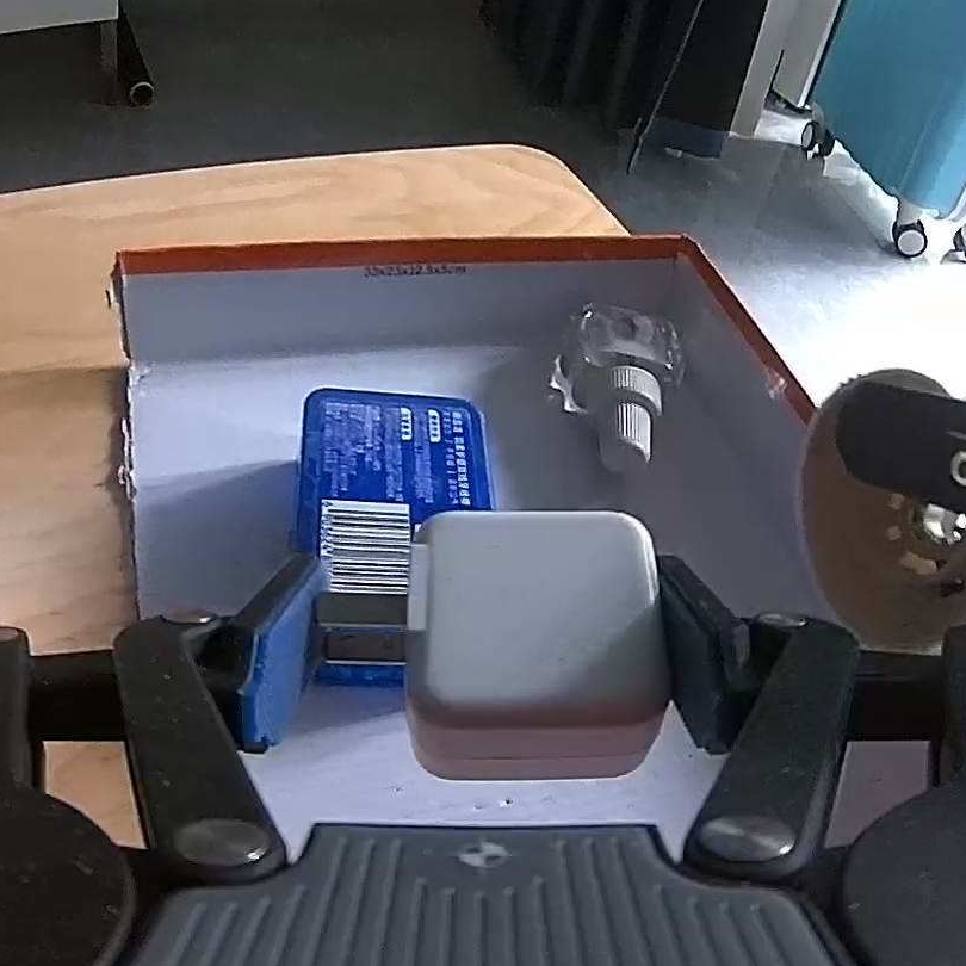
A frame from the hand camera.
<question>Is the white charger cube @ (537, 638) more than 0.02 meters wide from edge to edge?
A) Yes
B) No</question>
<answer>A)</answer>
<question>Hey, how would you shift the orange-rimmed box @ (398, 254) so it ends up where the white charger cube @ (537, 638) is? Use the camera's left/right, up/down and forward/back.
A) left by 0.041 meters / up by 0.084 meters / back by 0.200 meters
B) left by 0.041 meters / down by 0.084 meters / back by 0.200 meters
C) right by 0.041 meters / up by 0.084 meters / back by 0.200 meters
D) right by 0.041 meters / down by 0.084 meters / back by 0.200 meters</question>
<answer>D)</answer>
